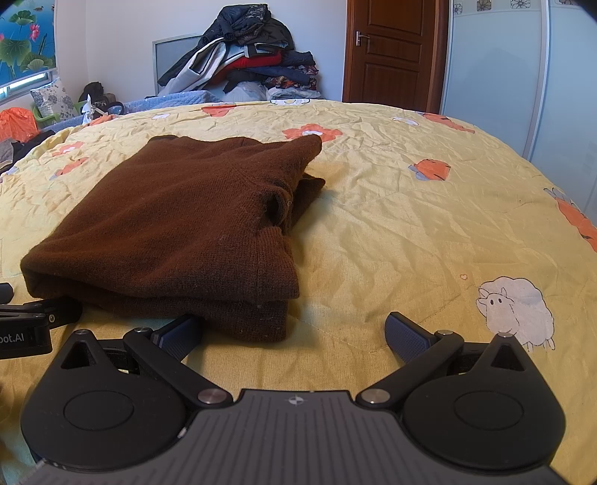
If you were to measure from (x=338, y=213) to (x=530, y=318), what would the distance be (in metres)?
0.176

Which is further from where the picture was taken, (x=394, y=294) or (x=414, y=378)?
(x=394, y=294)

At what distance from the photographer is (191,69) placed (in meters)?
1.489

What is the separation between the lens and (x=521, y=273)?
171mm

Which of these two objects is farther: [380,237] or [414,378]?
[380,237]

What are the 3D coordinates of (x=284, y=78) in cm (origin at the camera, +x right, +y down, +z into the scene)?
(-8.1, -127.7, 178.3)

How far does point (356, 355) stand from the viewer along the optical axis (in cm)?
13.0

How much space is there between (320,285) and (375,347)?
5.2 centimetres

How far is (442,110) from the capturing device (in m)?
1.268

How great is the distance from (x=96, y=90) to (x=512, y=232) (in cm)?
332.3

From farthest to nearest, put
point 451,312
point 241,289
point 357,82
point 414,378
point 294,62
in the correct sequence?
1. point 357,82
2. point 294,62
3. point 451,312
4. point 241,289
5. point 414,378

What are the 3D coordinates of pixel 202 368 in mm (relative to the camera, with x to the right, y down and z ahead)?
(-45, 57, 122)

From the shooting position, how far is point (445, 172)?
1.048ft

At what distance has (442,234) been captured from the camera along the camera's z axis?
210 mm

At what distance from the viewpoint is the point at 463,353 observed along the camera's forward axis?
0.076 m

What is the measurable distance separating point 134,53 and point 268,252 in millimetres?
3093

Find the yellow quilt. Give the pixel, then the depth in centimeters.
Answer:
(410, 208), 24.1 centimeters

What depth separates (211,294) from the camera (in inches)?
4.88
